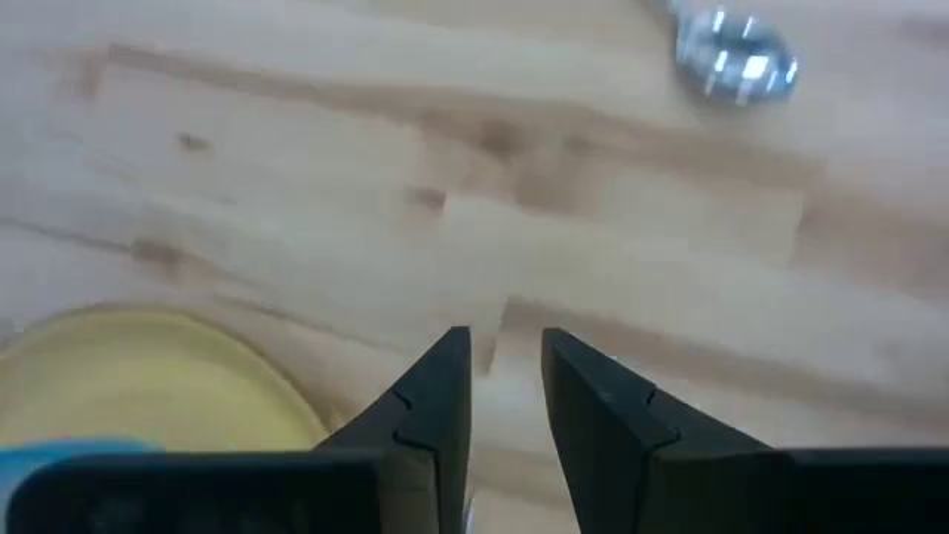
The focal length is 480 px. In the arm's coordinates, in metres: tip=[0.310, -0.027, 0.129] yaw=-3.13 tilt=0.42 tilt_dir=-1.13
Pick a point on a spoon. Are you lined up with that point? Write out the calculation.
Spoon: pixel (734, 61)
Spot straight below the gripper: (543, 305)
Gap right in the image ≈ 0.106 m
Gap up in the image ≈ 0.138 m
Image right, in the arm's axes = (cos(yaw), sin(yaw)) = (cos(-3.13), sin(-3.13)) = (-1.000, -0.012)
Image up, in the arm's axes = (-sin(yaw), cos(yaw)) = (0.012, -1.000)
Move = gap right · image right + gap up · image up = 0.106 · (-1.000, -0.012) + 0.138 · (0.012, -1.000) = (-0.104, -0.139) m
Goal = tip + move = (0.310, -0.027) + (-0.104, -0.139) = (0.206, -0.166) m
Length of the move = √((-0.104)² + (-0.139)²) = 0.174 m
Lined up (within 0.02 m)? 0.174 ≥ 0.02, so no
